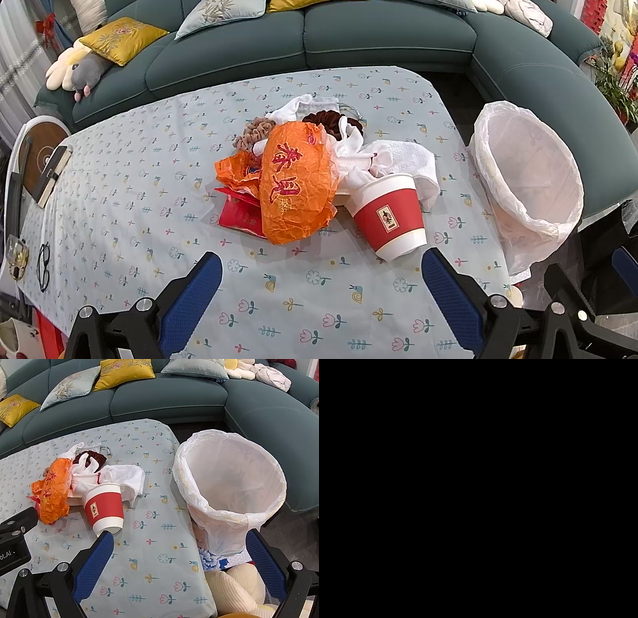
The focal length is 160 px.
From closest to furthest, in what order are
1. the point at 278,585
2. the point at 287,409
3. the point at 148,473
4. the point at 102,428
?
the point at 278,585
the point at 148,473
the point at 102,428
the point at 287,409

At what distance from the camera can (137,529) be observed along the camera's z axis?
0.281 metres

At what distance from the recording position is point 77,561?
0.076m

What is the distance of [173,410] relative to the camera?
858mm

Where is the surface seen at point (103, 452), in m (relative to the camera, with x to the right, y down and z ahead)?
(-0.153, -0.095, 0.421)

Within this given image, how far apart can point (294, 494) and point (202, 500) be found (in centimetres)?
39.5

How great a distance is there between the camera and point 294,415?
1.852 ft

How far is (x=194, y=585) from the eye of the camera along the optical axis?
214 mm

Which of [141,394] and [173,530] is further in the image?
[141,394]

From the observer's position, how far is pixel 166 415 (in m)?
0.882

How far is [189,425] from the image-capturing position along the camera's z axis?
3.962 feet

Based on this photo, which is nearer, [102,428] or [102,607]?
[102,607]

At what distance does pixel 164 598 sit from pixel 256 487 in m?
0.362

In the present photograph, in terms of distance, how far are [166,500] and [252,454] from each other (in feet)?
0.858

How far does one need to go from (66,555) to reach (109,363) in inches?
50.10

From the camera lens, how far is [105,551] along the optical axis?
9.9cm

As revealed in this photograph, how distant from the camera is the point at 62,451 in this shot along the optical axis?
1.492ft

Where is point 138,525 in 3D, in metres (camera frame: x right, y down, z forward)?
(-0.038, 0.065, 0.286)

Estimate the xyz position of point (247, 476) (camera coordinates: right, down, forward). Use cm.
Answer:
(24.9, -3.4, 42.1)

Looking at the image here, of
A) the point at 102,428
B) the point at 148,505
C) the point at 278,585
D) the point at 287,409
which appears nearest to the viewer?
the point at 278,585

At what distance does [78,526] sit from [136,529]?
4.80 inches

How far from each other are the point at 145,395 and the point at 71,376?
681 mm

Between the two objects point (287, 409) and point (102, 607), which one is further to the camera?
point (287, 409)
